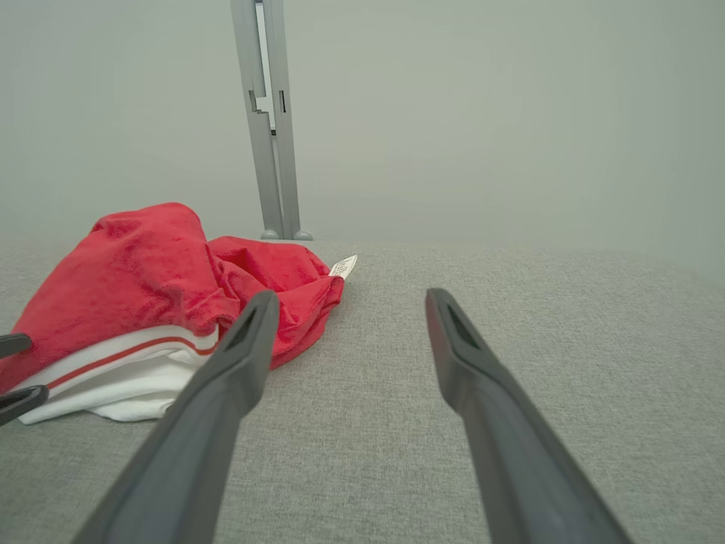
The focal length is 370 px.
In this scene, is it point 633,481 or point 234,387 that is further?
point 633,481

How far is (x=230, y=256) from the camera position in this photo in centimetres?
29.6

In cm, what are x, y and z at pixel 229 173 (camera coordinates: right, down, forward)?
(-26.0, -19.4, 71.7)

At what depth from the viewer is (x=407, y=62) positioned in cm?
61.2

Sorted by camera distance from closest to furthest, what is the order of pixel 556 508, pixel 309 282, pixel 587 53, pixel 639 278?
pixel 556 508 → pixel 309 282 → pixel 639 278 → pixel 587 53

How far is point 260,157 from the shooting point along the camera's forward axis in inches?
27.56

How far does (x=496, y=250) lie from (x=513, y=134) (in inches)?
13.42

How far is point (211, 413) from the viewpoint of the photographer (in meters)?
0.071

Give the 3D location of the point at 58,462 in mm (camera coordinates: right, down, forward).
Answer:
(-168, 106, 192)

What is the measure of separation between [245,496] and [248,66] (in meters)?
0.653

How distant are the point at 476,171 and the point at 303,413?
1.967 ft

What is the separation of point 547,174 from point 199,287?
26.73 inches

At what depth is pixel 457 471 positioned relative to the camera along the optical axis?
19.9cm

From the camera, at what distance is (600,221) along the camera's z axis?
29.20 inches

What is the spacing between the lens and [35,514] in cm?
17.0

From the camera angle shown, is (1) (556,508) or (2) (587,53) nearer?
(1) (556,508)

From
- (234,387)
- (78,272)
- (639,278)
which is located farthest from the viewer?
(639,278)

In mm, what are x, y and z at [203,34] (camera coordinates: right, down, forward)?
(-264, -396, 596)

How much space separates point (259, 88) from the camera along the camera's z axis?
640mm

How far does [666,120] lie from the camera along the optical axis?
64.4cm

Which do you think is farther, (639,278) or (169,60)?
(169,60)

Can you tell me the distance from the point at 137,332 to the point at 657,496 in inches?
11.64

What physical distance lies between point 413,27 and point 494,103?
0.595 ft
